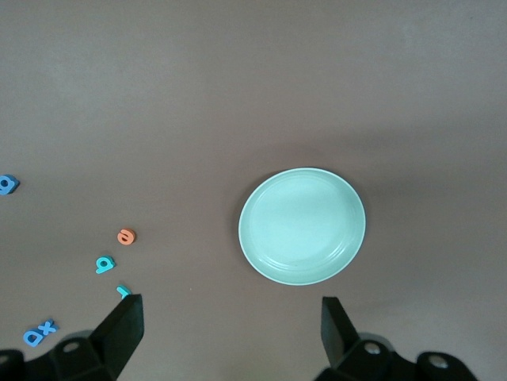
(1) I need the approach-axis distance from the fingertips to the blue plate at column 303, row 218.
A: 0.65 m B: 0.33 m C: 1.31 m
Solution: B
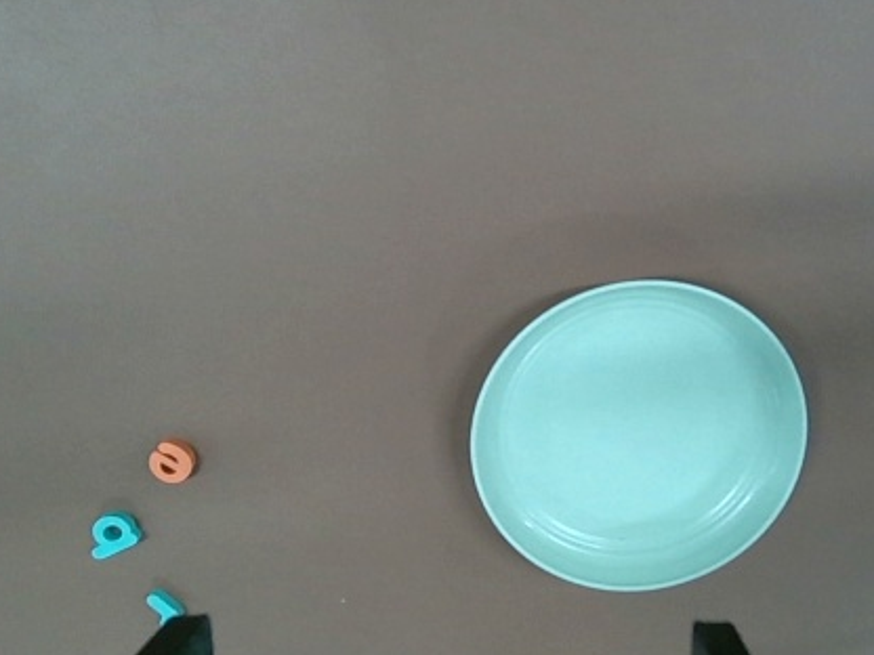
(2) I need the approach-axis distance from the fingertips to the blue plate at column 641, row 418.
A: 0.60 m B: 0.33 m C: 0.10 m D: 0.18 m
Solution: B
